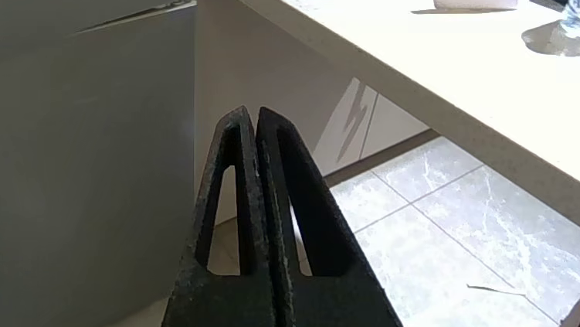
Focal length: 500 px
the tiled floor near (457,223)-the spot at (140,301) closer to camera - The spot at (140,301)
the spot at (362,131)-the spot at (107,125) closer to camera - The spot at (107,125)
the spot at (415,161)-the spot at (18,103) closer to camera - The spot at (18,103)
